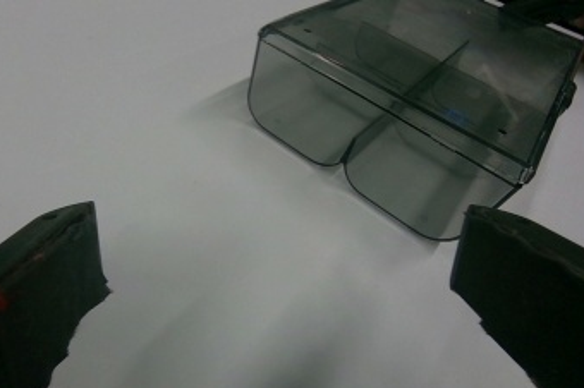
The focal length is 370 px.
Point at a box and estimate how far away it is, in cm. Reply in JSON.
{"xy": [411, 112], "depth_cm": 14.4}
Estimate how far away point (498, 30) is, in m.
0.259
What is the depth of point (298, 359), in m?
0.125
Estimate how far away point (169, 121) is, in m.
0.192
